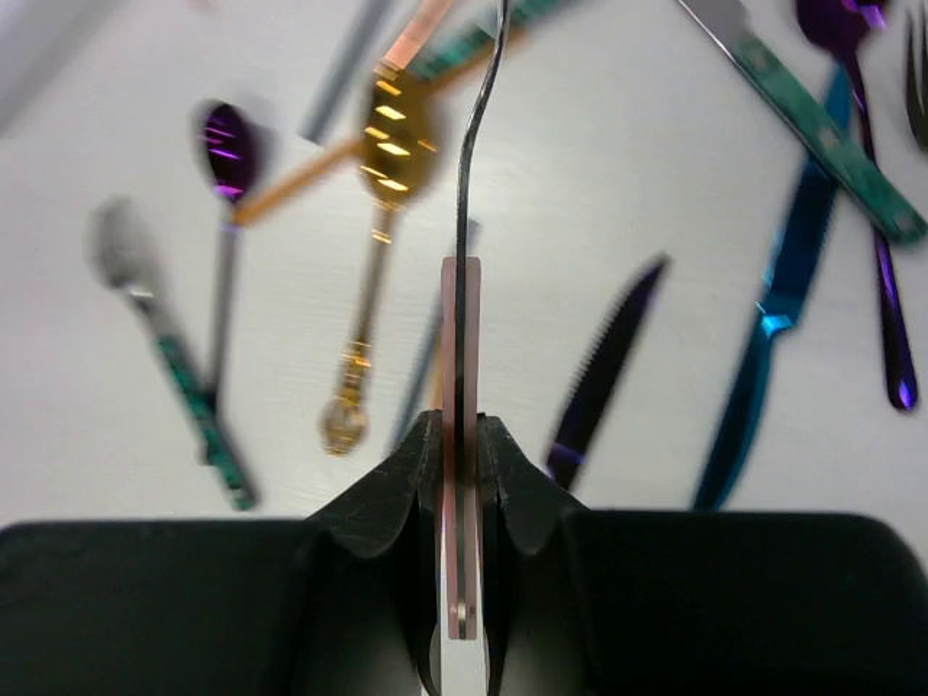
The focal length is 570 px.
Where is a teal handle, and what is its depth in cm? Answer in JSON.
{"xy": [827, 141], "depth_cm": 23.9}
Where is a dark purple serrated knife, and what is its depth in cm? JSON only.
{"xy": [587, 402], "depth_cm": 27.9}
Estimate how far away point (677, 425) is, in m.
0.268
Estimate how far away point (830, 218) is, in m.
0.247
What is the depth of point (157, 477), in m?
0.354
